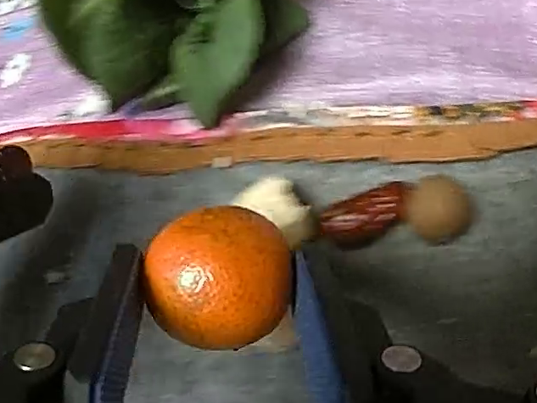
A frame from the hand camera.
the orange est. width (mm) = 32
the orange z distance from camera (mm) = 105
